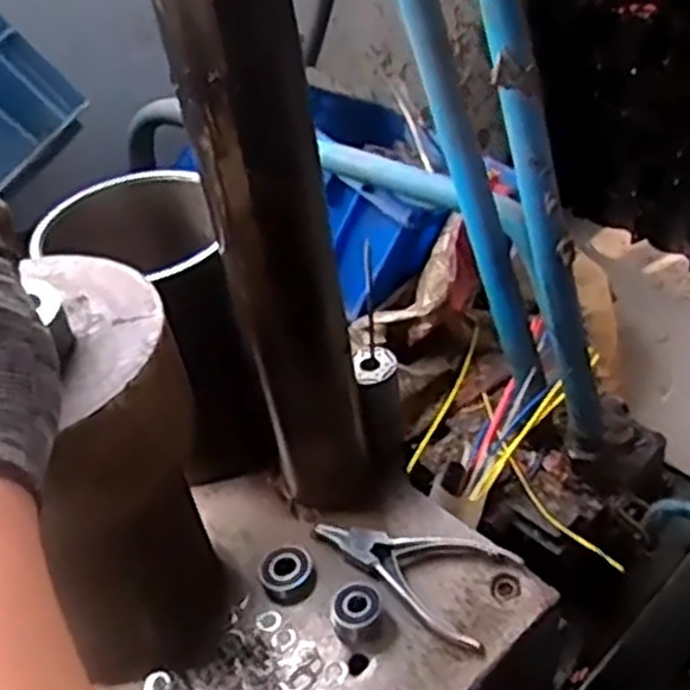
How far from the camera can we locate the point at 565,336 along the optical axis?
0.627 meters

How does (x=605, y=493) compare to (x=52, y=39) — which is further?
(x=52, y=39)

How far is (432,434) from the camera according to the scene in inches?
31.32

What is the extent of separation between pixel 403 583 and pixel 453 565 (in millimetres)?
35

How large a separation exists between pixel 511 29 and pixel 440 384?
386 millimetres

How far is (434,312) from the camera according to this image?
32.01 inches

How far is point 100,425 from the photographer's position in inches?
16.05

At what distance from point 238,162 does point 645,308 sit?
1072 millimetres

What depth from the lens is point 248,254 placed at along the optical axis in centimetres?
47.9

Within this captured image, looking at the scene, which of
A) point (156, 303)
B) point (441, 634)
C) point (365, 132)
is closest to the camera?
point (156, 303)

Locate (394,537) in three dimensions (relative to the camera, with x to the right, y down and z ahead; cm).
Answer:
(3.5, 13.1, 59.2)

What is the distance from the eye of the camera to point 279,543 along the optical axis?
602 millimetres

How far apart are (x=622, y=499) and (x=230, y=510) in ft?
1.032

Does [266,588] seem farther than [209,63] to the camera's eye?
Yes

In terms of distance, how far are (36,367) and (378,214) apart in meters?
0.503

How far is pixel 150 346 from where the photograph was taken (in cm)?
43.2

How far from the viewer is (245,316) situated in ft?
1.744

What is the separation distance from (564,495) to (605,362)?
54.5 cm

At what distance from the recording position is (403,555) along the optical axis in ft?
1.873

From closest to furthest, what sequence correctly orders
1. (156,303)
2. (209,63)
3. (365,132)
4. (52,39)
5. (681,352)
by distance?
(209,63), (156,303), (52,39), (365,132), (681,352)

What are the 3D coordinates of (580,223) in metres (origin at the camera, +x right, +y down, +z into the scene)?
(0.433, -0.223, 1.574)

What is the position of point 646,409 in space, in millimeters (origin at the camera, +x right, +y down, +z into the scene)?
(431, 92, 1211)
